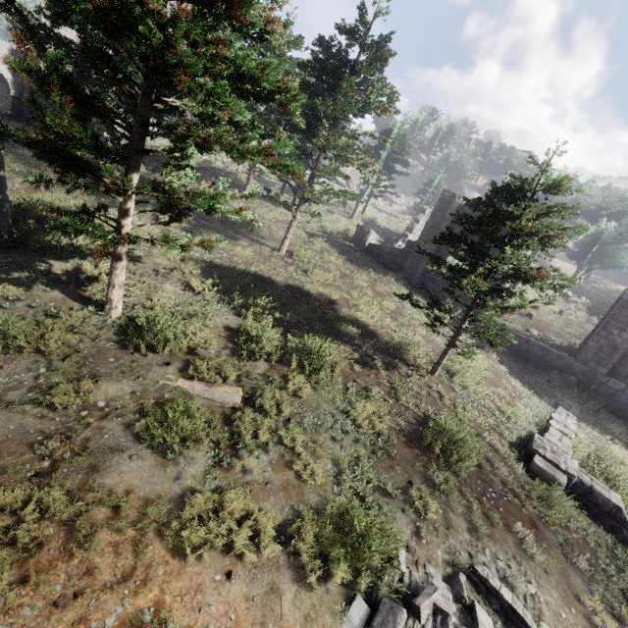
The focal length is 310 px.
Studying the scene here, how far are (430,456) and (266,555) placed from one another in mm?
5047

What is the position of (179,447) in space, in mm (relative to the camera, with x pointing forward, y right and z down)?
(5547, -2383, 2366)

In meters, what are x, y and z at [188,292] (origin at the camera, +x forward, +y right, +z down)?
(10.66, -4.25, -0.72)

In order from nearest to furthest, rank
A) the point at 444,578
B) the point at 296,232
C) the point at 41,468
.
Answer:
1. the point at 41,468
2. the point at 444,578
3. the point at 296,232

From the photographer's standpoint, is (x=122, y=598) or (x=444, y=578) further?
(x=444, y=578)

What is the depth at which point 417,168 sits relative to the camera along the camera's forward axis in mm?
75188

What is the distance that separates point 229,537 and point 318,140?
596 inches

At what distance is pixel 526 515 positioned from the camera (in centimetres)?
769

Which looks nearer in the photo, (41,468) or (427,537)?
(41,468)

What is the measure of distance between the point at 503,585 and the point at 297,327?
26.5ft

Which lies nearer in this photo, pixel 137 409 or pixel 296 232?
pixel 137 409

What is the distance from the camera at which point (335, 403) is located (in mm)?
8609

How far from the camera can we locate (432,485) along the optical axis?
752 cm

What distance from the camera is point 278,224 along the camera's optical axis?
22.1 metres

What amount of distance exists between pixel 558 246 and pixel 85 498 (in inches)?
498

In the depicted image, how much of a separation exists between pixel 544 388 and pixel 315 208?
22.6 metres

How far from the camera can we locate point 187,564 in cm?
442

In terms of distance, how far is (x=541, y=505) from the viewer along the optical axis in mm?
8180

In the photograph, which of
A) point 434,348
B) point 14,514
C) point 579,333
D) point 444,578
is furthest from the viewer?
point 579,333

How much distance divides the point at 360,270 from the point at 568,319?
2051 cm

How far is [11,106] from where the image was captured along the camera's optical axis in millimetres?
29891

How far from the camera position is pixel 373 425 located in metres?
8.53

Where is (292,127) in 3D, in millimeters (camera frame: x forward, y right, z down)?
(15289, -1027, -9102)
